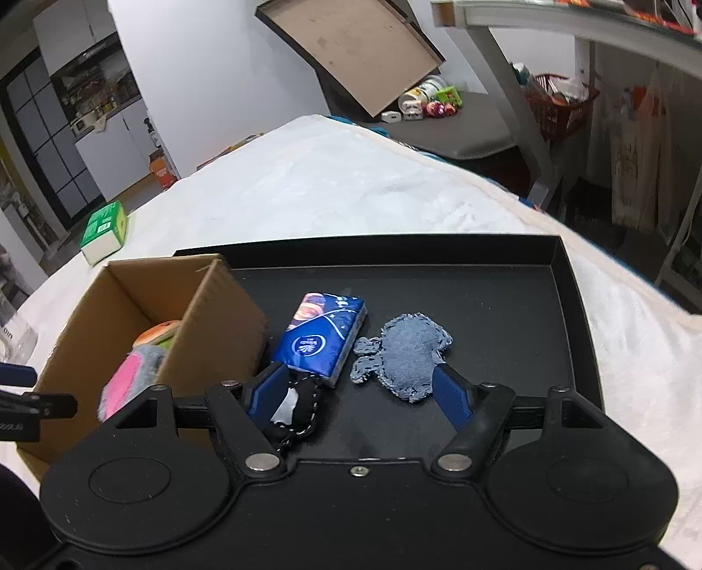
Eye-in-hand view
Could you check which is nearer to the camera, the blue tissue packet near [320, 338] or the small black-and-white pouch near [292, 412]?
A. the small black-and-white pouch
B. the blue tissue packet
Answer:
A
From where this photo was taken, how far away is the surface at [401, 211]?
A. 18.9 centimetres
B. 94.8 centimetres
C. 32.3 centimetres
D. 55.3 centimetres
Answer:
C
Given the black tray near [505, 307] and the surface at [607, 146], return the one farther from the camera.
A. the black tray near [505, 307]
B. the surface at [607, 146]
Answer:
B
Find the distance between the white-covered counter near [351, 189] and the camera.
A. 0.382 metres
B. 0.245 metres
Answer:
A
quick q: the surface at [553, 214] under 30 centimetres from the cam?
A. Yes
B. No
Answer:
B
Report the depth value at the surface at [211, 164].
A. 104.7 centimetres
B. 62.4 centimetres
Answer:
B
